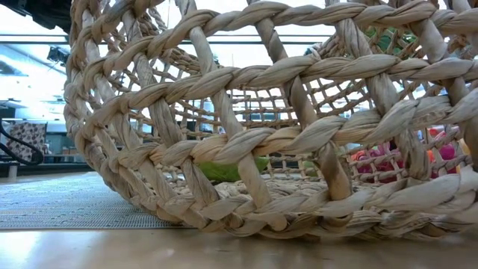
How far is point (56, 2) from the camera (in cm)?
31.3
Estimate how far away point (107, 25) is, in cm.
33.1
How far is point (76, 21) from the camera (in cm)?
31.8
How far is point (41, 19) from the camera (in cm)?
33.5
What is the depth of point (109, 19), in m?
0.329
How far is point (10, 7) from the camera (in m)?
0.330
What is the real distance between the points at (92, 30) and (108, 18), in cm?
3.7
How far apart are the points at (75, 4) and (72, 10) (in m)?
0.010
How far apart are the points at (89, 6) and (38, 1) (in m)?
0.061
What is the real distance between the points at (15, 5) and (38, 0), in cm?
5.6
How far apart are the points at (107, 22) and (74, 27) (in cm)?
6.0
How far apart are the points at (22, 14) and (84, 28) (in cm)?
9.4
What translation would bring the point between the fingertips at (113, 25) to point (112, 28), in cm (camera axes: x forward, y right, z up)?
0.5, -0.4, -0.3
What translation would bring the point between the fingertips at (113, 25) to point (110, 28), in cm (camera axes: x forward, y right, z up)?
0.5, -0.7, -0.2
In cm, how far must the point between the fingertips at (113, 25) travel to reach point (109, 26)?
0.9
